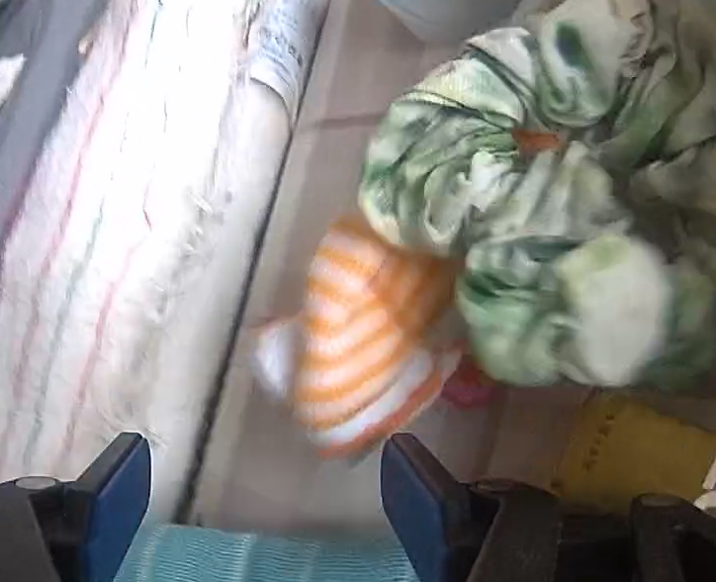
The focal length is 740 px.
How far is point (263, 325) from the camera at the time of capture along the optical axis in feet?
0.834

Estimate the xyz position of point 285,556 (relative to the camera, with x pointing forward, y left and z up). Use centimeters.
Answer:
(19.9, 1.9, -7.5)

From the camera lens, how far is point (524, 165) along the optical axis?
14.2cm

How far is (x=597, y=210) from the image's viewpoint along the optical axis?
131mm

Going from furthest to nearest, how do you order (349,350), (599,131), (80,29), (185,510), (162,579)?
(80,29)
(185,510)
(162,579)
(349,350)
(599,131)

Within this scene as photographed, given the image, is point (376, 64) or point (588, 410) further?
point (376, 64)

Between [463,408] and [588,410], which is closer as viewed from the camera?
[588,410]

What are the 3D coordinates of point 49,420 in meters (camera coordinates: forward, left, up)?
(0.211, 0.094, -0.040)

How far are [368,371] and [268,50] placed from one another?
0.145 metres

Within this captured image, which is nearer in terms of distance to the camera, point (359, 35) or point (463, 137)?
point (463, 137)

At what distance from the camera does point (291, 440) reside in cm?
22.7

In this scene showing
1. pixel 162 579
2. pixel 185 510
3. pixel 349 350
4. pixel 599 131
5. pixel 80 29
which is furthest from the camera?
pixel 80 29

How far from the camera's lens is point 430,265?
0.550ft

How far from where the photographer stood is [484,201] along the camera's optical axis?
0.469 ft

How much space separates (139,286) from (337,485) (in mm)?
86

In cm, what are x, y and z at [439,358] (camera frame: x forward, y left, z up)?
(17.6, -2.0, -1.6)

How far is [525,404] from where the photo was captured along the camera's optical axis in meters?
0.182

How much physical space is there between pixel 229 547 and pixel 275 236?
11.1 centimetres

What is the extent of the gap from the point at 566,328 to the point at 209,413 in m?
0.157

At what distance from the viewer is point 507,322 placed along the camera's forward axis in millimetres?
135

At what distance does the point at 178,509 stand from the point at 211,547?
3.6cm

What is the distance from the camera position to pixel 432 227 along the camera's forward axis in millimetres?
148

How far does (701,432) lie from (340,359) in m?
0.083
